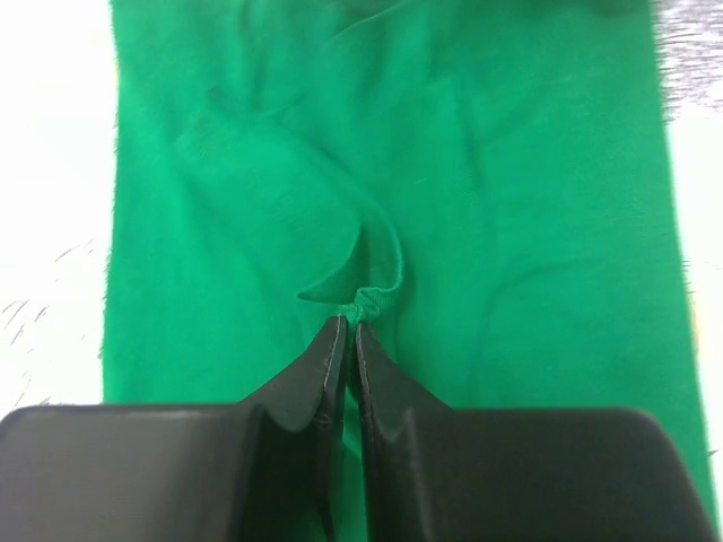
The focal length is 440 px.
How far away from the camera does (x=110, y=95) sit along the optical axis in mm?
239

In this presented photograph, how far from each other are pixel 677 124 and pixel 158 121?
0.218 m

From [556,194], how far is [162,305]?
17.0 cm

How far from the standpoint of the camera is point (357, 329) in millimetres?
132

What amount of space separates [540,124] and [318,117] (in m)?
0.087

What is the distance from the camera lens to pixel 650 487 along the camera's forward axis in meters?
0.029

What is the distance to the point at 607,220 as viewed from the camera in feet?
0.509

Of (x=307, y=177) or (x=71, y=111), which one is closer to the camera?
(x=307, y=177)

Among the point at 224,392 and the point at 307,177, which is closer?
the point at 307,177

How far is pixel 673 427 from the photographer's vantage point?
14.2 cm

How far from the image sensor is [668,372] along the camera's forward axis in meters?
0.145

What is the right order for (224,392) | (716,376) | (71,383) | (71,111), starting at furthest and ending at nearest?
(71,111), (71,383), (224,392), (716,376)

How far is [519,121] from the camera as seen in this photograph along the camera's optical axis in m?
0.167

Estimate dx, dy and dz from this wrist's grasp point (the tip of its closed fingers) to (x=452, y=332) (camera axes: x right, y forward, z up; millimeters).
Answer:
(35, 2, -2)

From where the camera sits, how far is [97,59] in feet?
0.809

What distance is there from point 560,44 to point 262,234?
0.136 metres

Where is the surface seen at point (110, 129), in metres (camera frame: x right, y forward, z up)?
(-0.130, 0.235, 0.078)

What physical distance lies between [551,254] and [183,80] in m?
0.182

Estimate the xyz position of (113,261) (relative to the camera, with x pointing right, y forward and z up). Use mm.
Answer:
(-114, 211, 7)

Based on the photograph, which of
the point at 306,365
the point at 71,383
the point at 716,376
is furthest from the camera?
the point at 71,383

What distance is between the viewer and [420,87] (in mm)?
175

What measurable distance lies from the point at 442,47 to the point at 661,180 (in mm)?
95

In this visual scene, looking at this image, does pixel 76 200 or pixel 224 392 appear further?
pixel 76 200

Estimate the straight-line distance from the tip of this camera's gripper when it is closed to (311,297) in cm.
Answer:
1.8

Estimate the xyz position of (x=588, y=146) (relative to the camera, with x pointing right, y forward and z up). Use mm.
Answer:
(86, 161, 47)

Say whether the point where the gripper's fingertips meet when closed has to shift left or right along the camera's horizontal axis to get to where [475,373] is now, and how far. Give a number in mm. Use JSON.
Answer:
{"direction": "right", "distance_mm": 45}

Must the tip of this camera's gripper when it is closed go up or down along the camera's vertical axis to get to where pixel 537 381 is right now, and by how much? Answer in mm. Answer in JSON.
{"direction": "down", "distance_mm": 19}
